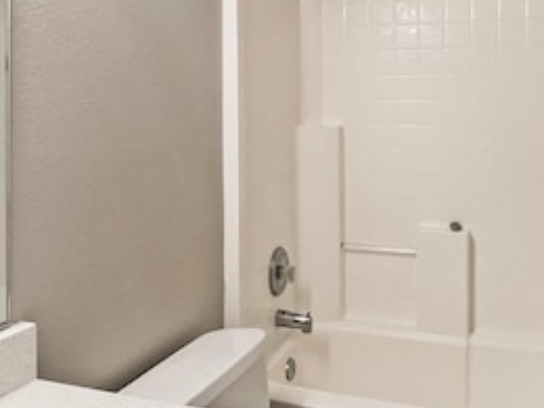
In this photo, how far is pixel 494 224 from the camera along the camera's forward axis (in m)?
2.38

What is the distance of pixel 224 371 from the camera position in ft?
4.86

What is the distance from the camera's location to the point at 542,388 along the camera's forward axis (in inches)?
88.4

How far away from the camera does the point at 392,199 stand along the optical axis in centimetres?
251

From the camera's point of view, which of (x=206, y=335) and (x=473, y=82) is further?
(x=473, y=82)

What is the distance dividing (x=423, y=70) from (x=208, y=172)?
1107mm

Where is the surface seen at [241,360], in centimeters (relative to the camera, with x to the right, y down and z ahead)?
(-7, 39, 155)

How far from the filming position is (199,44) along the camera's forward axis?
175 cm

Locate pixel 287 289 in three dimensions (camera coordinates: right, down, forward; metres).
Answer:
(0.07, 0.33, 2.34)

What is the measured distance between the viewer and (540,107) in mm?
2269

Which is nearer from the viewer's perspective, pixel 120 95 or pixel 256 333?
pixel 120 95

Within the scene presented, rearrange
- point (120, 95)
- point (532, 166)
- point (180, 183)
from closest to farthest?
point (120, 95), point (180, 183), point (532, 166)

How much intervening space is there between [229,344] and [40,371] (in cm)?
54

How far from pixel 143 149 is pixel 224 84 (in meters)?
0.46

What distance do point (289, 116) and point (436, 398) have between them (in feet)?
4.09

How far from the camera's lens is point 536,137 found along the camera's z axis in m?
2.29

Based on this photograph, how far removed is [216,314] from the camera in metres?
1.90

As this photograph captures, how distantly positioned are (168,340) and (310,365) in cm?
90

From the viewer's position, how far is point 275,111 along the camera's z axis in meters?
2.24

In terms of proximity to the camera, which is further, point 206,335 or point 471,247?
point 471,247

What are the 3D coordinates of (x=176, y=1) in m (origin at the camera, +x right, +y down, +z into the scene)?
(-0.25, -0.54, 1.63)

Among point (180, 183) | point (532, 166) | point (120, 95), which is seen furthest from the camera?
point (532, 166)

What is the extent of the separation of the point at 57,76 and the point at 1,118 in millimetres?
172
